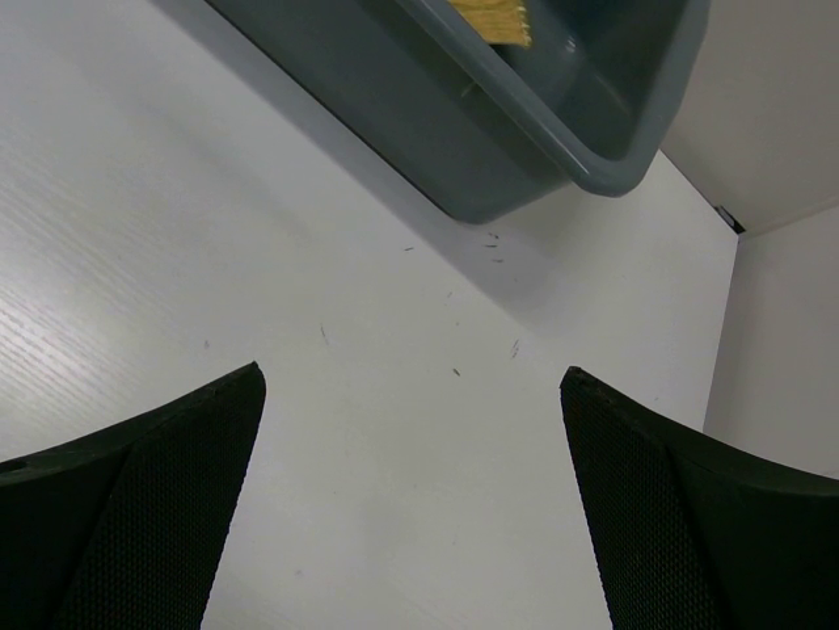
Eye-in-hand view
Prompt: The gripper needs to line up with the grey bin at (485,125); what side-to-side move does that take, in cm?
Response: 4 cm to the right

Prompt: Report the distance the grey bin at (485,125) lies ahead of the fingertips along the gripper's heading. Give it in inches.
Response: About 8 in

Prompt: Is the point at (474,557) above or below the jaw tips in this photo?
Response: Below

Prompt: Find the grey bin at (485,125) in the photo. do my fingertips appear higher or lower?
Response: Lower

